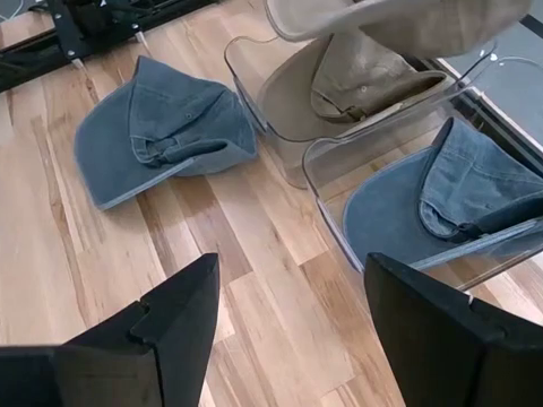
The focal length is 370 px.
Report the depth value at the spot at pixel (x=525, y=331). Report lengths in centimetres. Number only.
6.2

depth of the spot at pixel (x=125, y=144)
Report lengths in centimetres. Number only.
46.9

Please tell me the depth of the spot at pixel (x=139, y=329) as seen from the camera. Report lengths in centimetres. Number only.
6.2

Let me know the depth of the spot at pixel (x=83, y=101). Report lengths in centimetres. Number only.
54.0

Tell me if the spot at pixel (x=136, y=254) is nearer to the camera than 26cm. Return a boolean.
False

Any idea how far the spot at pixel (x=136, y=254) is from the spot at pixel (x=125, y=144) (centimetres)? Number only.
15.0

